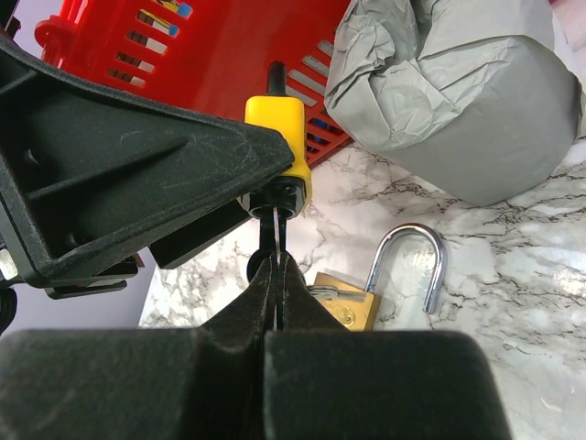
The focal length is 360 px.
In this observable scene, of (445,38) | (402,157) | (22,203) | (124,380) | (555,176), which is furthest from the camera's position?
(555,176)

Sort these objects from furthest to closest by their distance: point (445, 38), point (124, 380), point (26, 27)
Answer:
point (26, 27) > point (445, 38) > point (124, 380)

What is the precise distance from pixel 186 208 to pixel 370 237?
0.215 meters

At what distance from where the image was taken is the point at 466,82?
0.479 feet

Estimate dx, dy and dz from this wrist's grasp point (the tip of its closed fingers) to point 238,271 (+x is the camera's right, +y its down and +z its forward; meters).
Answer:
(-0.064, 0.042, 0.294)

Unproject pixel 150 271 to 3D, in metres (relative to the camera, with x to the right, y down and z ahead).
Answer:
(-0.270, 0.093, 0.669)

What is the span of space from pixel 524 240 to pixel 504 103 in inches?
4.02

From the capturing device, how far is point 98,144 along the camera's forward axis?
11.7 centimetres

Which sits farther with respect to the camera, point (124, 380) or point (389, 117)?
point (389, 117)

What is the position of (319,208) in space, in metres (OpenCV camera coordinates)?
(0.024, -0.013, 0.361)

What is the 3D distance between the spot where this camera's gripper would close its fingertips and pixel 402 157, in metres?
0.084

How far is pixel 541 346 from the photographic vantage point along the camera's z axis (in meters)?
0.196

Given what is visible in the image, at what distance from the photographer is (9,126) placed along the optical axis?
0.365 feet

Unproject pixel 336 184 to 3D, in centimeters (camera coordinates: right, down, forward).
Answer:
(4.0, -3.6, 35.1)

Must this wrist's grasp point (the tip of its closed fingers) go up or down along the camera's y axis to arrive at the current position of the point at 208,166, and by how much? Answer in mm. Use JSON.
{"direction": "up", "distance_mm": 38}

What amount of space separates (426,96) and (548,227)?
0.121 meters

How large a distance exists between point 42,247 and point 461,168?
0.601 feet

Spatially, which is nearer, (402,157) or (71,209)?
(71,209)

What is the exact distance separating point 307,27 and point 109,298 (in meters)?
0.596

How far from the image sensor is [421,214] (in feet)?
0.895

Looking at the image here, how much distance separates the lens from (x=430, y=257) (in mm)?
259

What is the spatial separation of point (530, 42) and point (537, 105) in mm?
34

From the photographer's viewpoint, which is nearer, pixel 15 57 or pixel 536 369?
pixel 15 57

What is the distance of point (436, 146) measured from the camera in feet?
0.539

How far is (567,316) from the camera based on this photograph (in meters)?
0.191

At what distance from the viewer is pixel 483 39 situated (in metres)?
0.144

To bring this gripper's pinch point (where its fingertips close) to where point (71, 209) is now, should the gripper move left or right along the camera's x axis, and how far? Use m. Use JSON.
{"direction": "left", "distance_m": 0.064}
